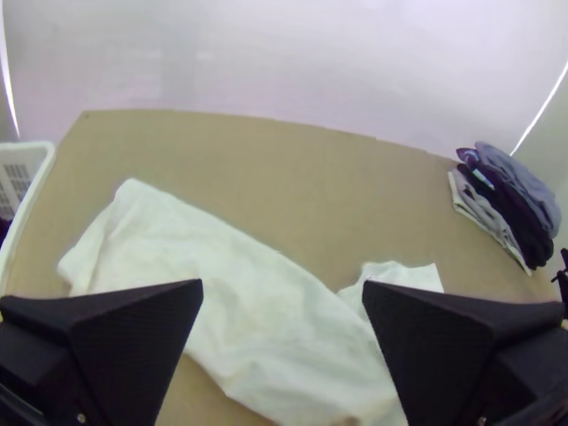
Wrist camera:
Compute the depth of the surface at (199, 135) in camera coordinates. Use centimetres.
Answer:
46.7
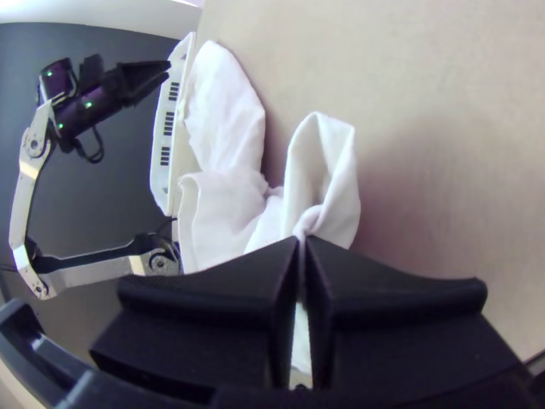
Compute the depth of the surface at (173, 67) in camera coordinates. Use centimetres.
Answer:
90.2
